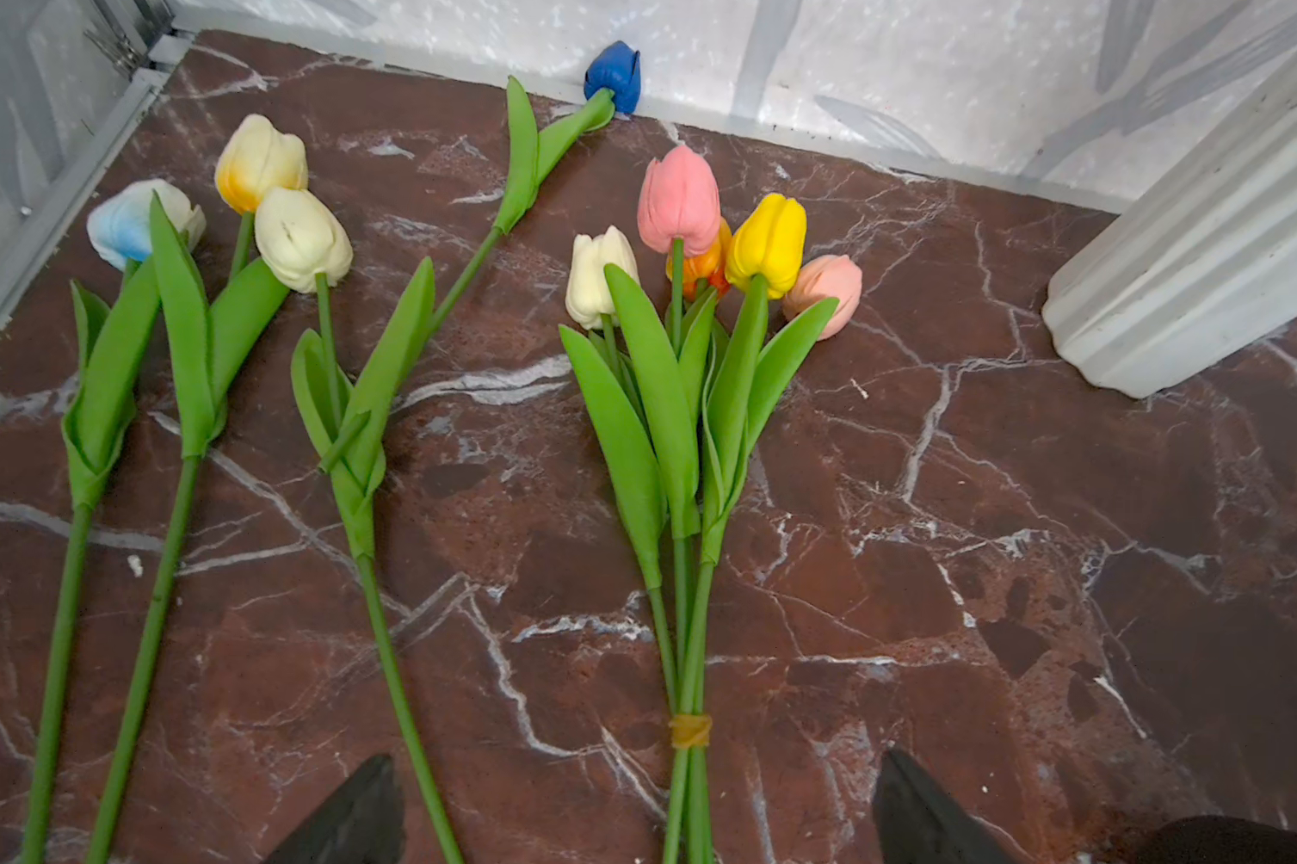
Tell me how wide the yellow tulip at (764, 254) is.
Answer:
32 millimeters
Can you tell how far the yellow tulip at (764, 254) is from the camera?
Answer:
258 millimeters
